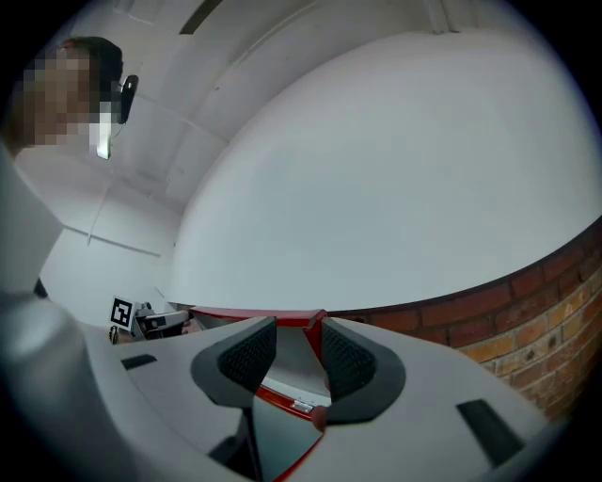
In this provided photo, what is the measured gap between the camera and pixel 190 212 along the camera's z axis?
1.54 metres

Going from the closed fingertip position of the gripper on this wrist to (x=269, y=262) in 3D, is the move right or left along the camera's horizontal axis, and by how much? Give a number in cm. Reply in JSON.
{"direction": "left", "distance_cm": 7.9}

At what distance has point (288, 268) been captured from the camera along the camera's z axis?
1.083 ft

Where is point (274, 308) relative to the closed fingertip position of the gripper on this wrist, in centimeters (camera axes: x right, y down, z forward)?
(-5.8, 10.5, 21.6)

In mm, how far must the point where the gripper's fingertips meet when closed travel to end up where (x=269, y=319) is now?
19

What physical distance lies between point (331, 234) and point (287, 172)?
286mm

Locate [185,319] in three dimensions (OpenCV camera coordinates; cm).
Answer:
(-25.2, 16.7, 23.7)

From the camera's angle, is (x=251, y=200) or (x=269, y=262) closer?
(x=269, y=262)

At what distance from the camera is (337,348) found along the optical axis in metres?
0.07

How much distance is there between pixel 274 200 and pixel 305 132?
0.982 ft

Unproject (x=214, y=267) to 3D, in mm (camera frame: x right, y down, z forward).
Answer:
(-400, 116, 597)

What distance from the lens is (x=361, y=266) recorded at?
233 mm

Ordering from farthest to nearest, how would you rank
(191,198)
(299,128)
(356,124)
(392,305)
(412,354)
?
(191,198), (299,128), (356,124), (392,305), (412,354)

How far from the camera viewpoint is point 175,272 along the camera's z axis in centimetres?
133.7

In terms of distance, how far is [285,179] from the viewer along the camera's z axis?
436 mm

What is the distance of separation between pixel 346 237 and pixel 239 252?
38.4 cm

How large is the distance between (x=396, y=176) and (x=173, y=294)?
2.02 meters

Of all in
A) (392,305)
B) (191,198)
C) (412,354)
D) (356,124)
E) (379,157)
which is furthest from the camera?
(191,198)

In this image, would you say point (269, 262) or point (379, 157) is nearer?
point (379, 157)

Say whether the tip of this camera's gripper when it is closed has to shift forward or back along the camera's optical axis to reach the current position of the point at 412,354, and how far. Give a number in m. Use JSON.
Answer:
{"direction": "back", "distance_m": 0.063}

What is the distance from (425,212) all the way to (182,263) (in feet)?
5.57

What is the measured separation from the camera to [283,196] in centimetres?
41.6

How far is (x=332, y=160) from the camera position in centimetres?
33.6

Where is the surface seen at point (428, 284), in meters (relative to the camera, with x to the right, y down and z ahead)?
(0.186, 0.061, 0.163)

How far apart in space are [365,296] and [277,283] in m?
0.20

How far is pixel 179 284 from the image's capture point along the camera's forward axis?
1079mm
